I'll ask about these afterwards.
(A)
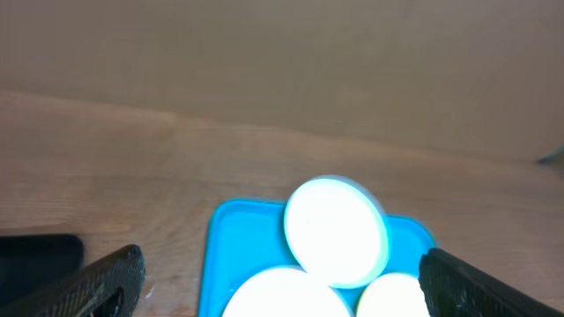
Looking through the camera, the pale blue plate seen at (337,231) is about 498 mm away.
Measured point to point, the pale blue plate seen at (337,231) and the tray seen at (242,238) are 165 mm apart.
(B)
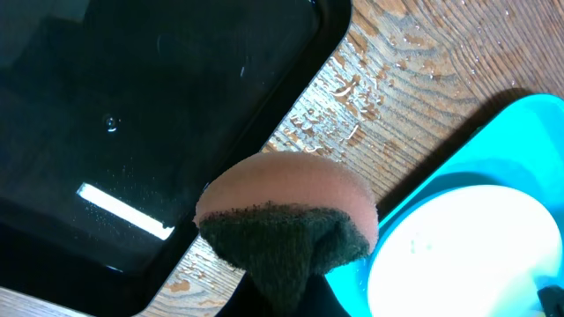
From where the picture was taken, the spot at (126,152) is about 202 mm away.
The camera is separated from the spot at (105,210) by 213 mm.
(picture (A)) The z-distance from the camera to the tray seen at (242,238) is 449 mm.
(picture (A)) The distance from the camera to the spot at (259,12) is 453 mm.
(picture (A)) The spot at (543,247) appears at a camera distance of 636 mm.
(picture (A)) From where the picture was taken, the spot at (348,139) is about 680 mm away.
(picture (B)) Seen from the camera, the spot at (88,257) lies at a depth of 223 mm.
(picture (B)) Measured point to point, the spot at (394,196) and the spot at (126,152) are 224 mm apart.
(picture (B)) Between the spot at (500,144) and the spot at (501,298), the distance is 187 mm.
